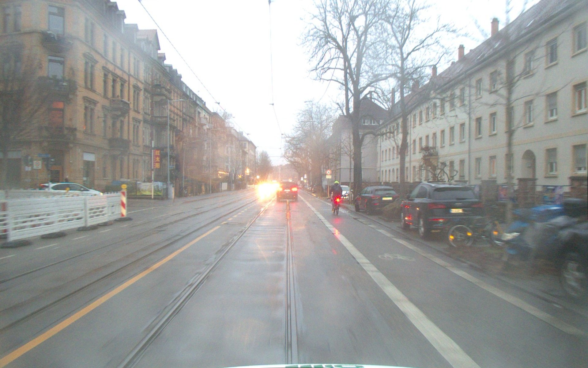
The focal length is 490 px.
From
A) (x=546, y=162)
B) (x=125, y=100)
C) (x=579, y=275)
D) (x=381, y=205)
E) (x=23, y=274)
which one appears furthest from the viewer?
(x=125, y=100)

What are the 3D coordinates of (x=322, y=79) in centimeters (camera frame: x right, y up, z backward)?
(166, 667, -3427)

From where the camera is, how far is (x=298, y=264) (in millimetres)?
9812

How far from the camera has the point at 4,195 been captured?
13.5 metres

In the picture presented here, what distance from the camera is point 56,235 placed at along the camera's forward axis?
14157mm

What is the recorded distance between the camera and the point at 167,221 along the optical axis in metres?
20.9

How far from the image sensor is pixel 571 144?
2621cm

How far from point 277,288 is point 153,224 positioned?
14.6 meters

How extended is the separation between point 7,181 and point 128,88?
1593 inches

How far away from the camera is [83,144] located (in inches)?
1591

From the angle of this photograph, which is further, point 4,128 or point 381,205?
point 381,205

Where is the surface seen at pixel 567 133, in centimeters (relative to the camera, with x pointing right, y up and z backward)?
(1447, 241, -2658)

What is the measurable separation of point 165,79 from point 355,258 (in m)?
62.2

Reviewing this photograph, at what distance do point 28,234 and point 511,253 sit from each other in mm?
11685

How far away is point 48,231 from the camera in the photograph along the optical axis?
1383 centimetres

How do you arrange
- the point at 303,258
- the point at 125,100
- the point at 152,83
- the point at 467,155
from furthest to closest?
the point at 152,83, the point at 125,100, the point at 467,155, the point at 303,258

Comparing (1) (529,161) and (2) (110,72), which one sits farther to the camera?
(2) (110,72)

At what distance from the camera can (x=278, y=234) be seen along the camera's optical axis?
1508 centimetres

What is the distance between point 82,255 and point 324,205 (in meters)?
45.9

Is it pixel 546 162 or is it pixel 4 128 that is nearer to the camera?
pixel 4 128

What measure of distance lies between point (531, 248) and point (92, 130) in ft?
134

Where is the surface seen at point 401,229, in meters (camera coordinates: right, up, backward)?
(3.71, -1.68, -17.81)

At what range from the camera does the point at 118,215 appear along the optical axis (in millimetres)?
20043
